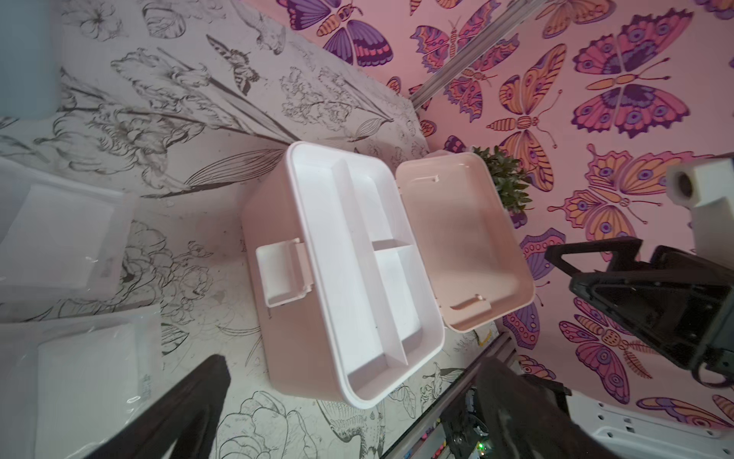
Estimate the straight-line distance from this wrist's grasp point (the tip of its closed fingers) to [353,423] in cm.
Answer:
28.8

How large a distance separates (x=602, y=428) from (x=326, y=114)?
2.076 feet

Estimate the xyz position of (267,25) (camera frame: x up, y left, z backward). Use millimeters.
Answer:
(356, 166, -489)

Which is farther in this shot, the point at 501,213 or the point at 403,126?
the point at 403,126

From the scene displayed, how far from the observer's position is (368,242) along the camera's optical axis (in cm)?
26.4

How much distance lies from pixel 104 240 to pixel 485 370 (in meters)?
0.30

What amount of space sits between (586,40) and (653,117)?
0.21 m

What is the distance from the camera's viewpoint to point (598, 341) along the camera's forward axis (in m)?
0.58

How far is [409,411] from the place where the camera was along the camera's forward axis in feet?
1.27

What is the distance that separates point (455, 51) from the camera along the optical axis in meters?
0.76

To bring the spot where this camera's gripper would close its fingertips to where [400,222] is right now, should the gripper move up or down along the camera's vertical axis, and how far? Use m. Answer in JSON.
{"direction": "up", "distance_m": 0.054}

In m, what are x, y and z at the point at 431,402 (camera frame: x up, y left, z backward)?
(-0.273, -0.126, -0.422)

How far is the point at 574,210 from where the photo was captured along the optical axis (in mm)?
604

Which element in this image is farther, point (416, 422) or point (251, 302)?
point (416, 422)

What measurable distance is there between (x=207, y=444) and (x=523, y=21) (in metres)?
0.95

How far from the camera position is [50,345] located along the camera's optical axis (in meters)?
0.18

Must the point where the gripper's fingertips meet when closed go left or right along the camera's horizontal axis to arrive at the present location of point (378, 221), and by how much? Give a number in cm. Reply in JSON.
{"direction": "right", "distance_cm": 2.9}

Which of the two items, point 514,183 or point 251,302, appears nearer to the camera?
point 251,302

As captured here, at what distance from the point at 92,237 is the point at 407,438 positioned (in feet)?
1.43

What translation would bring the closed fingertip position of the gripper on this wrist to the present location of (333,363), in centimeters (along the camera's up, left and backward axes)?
(-4.3, 1.6, -9.1)

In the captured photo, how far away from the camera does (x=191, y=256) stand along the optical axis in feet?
0.87

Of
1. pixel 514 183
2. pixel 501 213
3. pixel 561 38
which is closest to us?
pixel 501 213

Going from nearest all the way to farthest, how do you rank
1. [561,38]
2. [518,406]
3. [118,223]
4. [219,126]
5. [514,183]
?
1. [518,406]
2. [118,223]
3. [219,126]
4. [514,183]
5. [561,38]

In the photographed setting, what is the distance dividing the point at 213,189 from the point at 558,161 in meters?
0.74

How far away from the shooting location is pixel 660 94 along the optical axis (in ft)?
1.68

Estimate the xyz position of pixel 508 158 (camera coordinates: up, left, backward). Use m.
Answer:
(0.131, -0.324, -0.542)

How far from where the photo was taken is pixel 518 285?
36.0 cm
